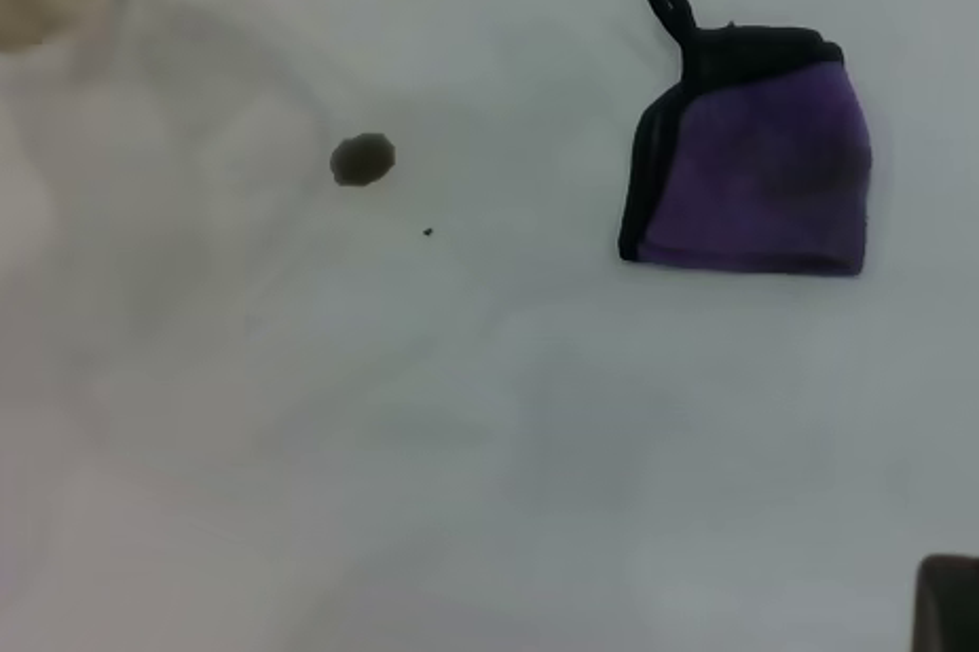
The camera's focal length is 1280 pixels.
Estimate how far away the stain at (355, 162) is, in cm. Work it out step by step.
Actual span ≈ 3.2 cm
Opposite edges: (331, 171), (395, 149)
Apparent span = √((395 - 331)² + (171 - 149)²) = 68 px
Depth = focal length · actual span / apparent span = 1280 · 3.2 / 68 = 60.2 cm
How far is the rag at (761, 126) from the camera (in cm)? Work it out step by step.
Actual span ≈ 10.4 cm
Opposite edges: (641, 115), (868, 137)
Apparent span = √((868 - 641)² + (137 - 115)²) = 228 px
Depth = focal length · actual span / apparent span = 1280 · 10.4 / 228 = 58.4 cm
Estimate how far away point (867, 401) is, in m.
0.524
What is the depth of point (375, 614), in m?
0.496
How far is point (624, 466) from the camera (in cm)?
51.9
